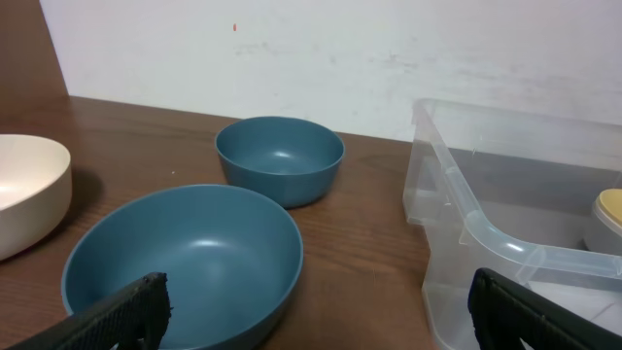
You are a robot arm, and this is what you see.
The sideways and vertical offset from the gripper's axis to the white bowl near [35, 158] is 30.8 centimeters to the left and 6.4 centimeters down.
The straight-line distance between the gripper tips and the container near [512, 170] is 42.3 centimeters.
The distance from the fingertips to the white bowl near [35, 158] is 40.1 centimeters.
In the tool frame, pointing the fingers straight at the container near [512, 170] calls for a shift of 26.7 centimeters to the right and 10.6 centimeters down.
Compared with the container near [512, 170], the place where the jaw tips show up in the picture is lower.
